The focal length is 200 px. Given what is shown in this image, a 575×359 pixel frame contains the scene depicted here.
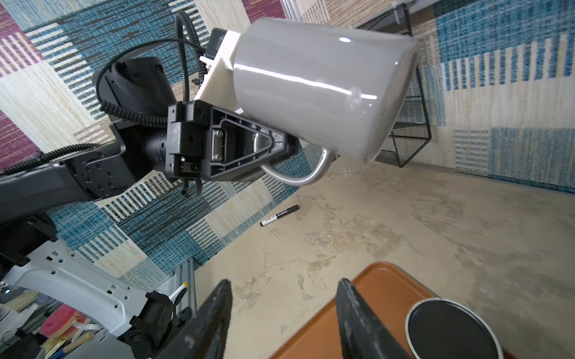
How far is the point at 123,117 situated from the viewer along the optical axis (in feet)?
0.666

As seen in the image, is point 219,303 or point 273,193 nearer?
point 219,303

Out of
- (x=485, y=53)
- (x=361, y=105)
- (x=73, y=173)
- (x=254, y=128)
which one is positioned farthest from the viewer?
(x=485, y=53)

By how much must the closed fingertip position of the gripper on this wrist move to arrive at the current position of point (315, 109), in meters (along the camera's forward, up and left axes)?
(0.039, 0.092, -0.022)

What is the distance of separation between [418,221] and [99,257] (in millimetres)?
905

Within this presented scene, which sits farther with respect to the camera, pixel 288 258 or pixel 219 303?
pixel 288 258

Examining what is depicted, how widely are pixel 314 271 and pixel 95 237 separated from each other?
2.173ft

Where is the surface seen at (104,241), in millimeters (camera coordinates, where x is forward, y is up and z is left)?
(628, -190, 558)

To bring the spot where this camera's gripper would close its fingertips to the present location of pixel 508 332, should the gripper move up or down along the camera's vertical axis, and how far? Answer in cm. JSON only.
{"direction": "down", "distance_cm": 14.0}

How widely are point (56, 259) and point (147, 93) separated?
1.141 feet

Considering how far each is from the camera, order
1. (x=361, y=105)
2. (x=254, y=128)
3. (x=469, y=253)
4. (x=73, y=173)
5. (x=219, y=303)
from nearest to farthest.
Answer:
1. (x=219, y=303)
2. (x=361, y=105)
3. (x=254, y=128)
4. (x=73, y=173)
5. (x=469, y=253)

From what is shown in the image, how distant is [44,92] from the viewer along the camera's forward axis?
504 millimetres

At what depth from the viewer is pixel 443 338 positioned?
21.4 cm

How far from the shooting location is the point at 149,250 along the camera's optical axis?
0.688 metres

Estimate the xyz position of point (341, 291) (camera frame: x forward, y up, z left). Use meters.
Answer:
(0.087, -0.046, -0.025)

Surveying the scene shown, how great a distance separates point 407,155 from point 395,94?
0.473 metres

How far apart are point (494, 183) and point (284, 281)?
51.1 centimetres

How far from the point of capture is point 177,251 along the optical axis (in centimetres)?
72.8

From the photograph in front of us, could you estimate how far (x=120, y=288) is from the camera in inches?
15.30

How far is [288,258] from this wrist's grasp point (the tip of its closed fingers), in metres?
0.466

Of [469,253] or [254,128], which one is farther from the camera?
[469,253]

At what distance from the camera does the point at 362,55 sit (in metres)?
0.118

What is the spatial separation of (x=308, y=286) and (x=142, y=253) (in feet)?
1.904

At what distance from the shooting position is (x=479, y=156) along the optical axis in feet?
1.555

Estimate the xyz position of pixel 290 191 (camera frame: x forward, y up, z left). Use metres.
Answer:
(0.874, -0.061, -0.026)

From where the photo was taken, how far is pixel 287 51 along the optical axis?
13.7cm

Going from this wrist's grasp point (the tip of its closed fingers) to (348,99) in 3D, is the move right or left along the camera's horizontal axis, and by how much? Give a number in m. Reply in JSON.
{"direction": "right", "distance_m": 0.040}
